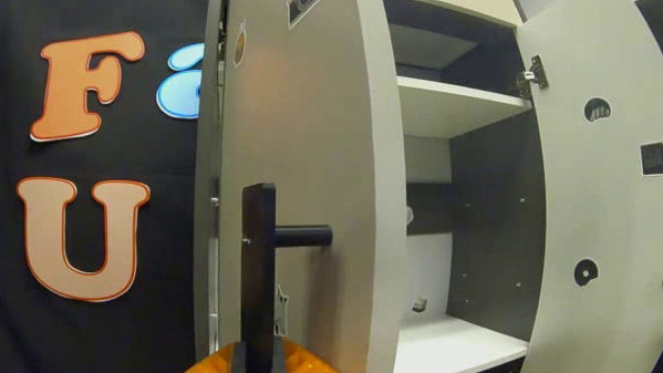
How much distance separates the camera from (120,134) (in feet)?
2.042

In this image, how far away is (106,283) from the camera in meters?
0.590

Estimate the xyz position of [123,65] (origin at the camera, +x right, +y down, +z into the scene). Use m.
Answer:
(-0.442, -0.306, 0.635)

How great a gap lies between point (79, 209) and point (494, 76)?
0.823m

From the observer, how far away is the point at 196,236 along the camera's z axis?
0.950 feet

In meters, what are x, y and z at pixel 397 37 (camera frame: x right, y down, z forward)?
(0.115, -0.260, 0.504)

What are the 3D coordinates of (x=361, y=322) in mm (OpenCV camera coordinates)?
(13, 57, 123)

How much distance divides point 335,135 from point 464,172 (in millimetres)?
549

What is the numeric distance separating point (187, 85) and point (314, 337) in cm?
68.5

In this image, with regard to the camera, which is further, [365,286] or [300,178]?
[300,178]

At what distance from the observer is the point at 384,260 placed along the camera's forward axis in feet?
0.403

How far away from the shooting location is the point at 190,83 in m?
0.678

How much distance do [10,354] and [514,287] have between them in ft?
3.420

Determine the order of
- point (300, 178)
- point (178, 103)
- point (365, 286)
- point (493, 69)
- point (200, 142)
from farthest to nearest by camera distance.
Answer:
point (178, 103) > point (493, 69) > point (200, 142) > point (300, 178) > point (365, 286)

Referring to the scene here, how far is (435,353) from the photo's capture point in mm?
447

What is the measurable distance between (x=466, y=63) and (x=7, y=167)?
0.964 metres

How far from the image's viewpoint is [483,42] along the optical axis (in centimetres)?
49.7

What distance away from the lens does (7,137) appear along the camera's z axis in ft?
1.713

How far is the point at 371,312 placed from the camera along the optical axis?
0.392 feet

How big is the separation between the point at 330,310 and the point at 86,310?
70.3 centimetres

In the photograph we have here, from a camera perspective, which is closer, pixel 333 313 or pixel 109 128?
pixel 333 313

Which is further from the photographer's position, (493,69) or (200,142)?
(493,69)

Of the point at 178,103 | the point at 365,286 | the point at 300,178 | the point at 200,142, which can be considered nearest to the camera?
the point at 365,286
